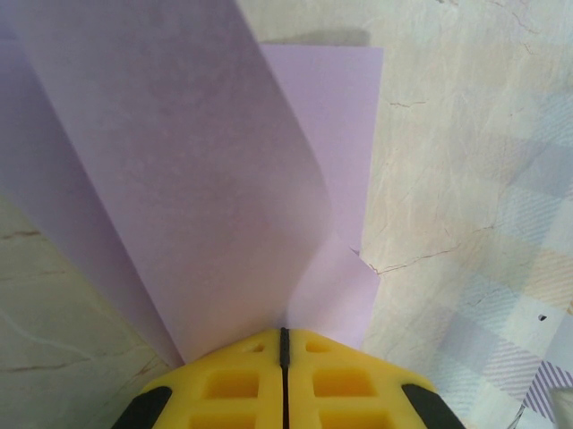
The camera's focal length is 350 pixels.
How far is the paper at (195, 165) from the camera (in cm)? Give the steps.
Physical span: about 3.9 cm
Edge pixels: (105, 212), (293, 115)
Span in the image = sqrt((293 - 105)^2 + (212 - 115)^2) = 212 px
Distance = focal length * physical span / span in the image = 350 * 3.9 / 212 = 6.4 cm
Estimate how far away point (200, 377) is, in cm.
6.7
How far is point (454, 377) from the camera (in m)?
0.23
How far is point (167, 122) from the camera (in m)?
0.06
